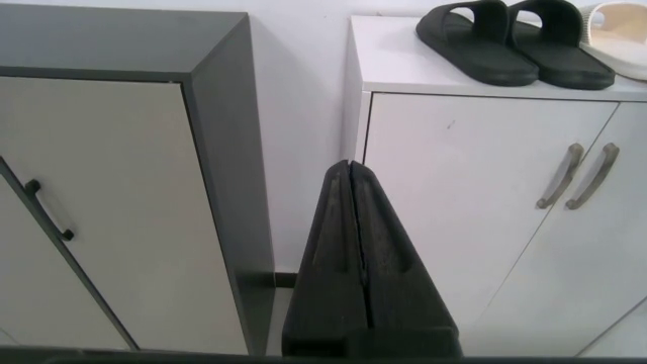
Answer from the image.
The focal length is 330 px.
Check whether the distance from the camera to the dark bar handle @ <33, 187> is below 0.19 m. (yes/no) no
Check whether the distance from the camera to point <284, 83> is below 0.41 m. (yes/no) no
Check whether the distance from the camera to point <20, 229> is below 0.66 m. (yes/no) yes
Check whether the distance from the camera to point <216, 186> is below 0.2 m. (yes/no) no
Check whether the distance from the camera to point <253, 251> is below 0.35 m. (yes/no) no
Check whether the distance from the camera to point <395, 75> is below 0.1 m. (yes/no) no
